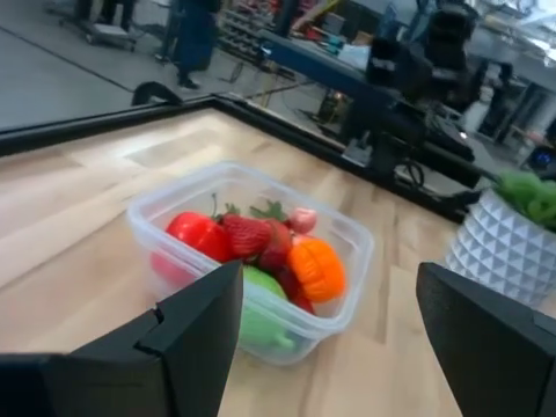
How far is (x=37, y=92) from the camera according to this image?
2.22 meters

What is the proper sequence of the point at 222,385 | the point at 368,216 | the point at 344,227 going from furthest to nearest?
the point at 368,216 → the point at 344,227 → the point at 222,385

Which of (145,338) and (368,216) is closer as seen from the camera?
(145,338)

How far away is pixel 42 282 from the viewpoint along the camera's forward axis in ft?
0.76

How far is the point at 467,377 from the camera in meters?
0.08

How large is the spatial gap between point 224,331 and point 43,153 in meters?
0.33

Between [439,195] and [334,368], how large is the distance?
50.3 cm

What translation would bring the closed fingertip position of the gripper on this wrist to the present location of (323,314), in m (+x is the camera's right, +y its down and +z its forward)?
(0.019, 0.061, 0.175)

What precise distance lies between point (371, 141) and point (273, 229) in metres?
0.51

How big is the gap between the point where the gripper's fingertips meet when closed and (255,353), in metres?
0.15

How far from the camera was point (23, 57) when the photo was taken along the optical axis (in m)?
2.58

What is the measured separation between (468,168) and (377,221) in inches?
16.08

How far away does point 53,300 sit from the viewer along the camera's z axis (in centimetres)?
22.6

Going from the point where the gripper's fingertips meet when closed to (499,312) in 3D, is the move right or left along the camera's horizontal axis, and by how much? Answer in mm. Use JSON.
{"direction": "right", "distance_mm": 28}

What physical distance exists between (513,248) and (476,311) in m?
0.42

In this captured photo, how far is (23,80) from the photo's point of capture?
2293 mm

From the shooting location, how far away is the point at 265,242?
0.960 feet

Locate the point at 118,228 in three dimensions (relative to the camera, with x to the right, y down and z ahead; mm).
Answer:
(-121, 16, 291)

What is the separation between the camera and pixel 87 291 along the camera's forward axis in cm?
23.8

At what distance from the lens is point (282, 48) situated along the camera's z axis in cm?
115.1

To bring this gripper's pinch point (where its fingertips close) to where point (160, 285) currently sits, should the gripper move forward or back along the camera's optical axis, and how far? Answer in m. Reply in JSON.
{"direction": "forward", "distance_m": 0.150}

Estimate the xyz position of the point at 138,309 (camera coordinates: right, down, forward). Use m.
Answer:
(-0.088, 0.064, 0.239)

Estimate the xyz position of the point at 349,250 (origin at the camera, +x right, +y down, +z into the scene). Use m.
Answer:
(0.065, 0.039, 0.339)

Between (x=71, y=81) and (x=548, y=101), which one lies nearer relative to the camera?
(x=71, y=81)

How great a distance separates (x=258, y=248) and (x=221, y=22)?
3800 millimetres

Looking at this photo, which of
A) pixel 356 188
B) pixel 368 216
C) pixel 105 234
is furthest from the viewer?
pixel 356 188

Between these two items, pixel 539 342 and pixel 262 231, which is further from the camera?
pixel 262 231
